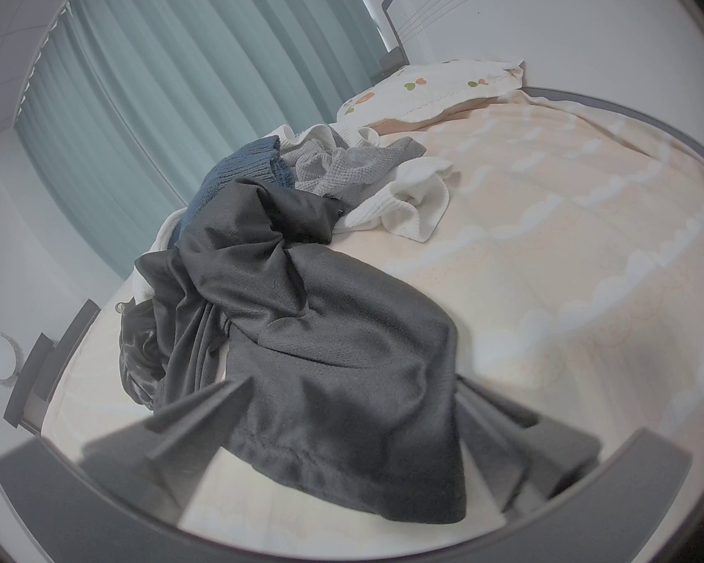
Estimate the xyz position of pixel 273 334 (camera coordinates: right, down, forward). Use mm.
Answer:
(-50, 35, 135)

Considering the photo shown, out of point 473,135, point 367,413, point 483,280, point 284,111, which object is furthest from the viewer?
point 284,111

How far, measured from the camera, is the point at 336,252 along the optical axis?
157 millimetres

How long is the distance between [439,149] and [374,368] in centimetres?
28.7

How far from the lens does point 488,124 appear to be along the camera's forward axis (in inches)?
10.38

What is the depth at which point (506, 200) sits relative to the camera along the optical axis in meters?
0.15

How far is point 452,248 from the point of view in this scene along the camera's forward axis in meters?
0.15

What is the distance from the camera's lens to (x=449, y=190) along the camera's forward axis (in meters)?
0.19

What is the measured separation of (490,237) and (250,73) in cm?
148.6

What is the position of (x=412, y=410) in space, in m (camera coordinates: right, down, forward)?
(0.026, 0.055, 0.085)

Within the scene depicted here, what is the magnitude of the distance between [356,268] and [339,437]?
0.301 ft

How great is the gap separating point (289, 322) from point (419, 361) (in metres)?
0.08

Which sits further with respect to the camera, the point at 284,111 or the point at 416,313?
the point at 284,111

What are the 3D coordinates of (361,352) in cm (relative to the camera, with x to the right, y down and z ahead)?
(0.5, 3.7, 11.1)

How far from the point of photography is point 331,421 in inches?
3.60

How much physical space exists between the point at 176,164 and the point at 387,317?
5.912ft

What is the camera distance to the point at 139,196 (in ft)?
3.97

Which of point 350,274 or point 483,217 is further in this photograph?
point 483,217

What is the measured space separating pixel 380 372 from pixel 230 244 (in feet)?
0.47

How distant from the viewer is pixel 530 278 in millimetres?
106

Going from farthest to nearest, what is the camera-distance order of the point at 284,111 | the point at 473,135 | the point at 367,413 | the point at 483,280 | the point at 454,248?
1. the point at 284,111
2. the point at 473,135
3. the point at 454,248
4. the point at 483,280
5. the point at 367,413

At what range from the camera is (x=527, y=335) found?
9.0 cm

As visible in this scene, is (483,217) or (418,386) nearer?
(418,386)
